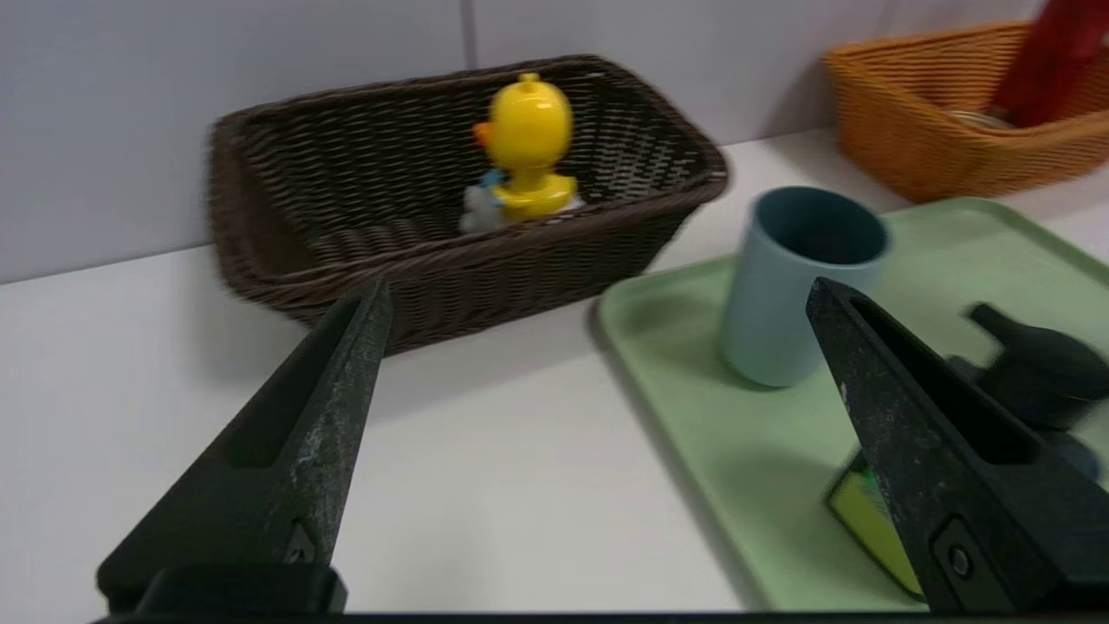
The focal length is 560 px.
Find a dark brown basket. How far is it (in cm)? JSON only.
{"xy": [344, 165], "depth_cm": 41.2}
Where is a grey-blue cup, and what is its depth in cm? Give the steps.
Location: (818, 237)
Edges: (774, 386), (832, 192)
Span in the image = √((832 - 774)² + (386 - 192)²) = 202 px
True span ≈ 11.5 cm
Distance from the camera = focal length · true span / span in the image = 560 · 11.5 / 202 = 31.9 cm
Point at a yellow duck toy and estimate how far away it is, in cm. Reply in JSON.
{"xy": [522, 191], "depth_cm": 37.7}
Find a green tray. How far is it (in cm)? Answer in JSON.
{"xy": [760, 445], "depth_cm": 31.2}
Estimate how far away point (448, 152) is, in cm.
43.9
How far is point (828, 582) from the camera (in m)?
0.261
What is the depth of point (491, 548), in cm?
27.4
